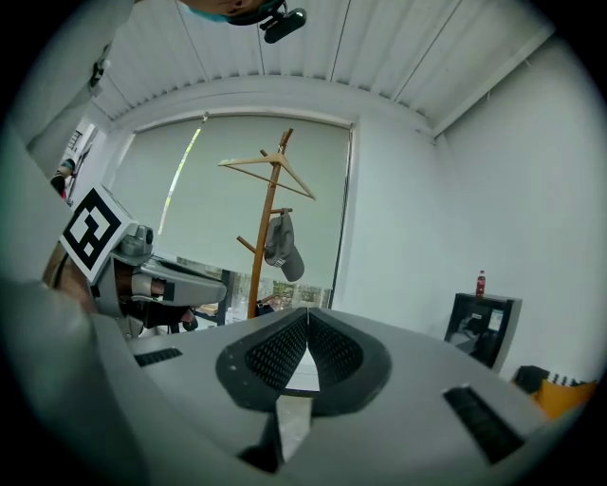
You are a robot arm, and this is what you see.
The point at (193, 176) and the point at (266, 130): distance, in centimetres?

around 88.6 centimetres

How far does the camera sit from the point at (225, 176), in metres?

around 1.178 metres

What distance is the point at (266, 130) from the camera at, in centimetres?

around 127.3 centimetres

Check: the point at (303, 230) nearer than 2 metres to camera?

yes

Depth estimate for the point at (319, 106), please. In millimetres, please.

around 1180 millimetres

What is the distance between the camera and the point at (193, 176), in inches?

around 45.7 inches

